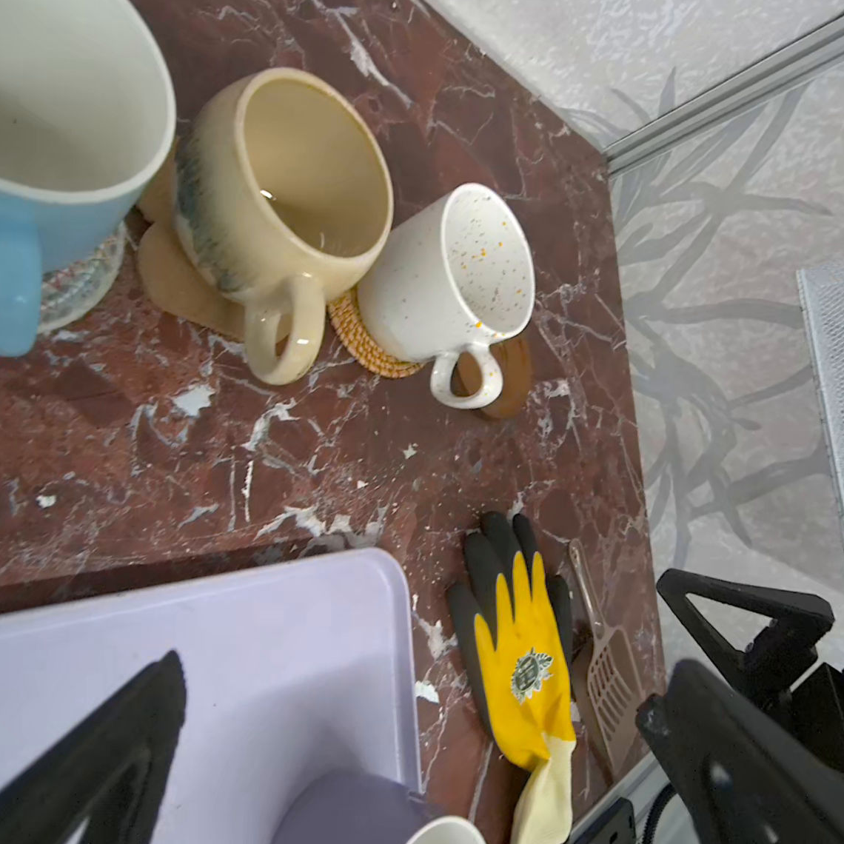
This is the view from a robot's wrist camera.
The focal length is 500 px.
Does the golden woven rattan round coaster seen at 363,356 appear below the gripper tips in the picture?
No.
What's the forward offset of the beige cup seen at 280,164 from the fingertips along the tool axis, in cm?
Close to 24.9 centimeters.
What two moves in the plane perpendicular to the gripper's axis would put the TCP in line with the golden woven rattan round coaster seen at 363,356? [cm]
Shift 3.8 centimeters to the left and 4.1 centimeters down.
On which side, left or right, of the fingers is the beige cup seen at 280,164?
Left, as far as I can tell.
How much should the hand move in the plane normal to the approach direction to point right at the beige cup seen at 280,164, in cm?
Aligning the claw with the beige cup seen at 280,164 in the gripper's frame takes 7.7 centimeters to the left and 7.5 centimeters up.
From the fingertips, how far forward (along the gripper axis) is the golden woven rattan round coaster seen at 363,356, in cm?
Around 26.8 centimeters to go.
